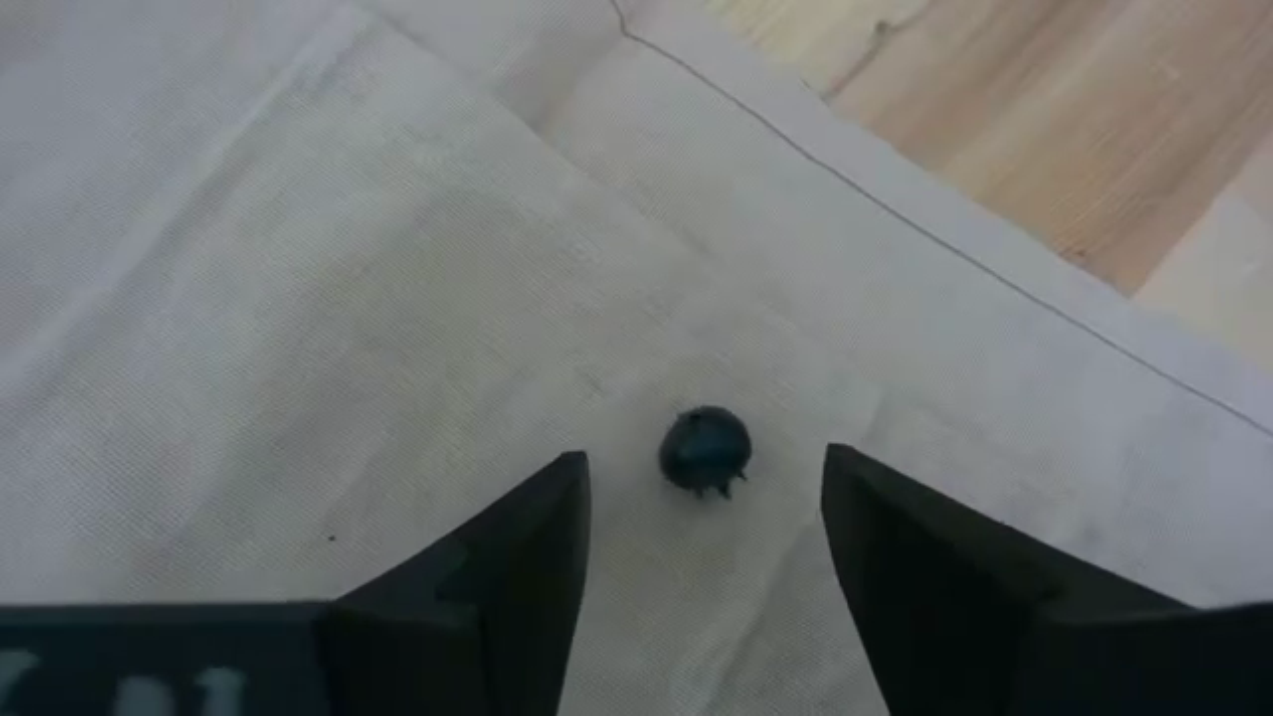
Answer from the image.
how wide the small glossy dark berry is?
14 mm.
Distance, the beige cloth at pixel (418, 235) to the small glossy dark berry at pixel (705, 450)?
61 mm.
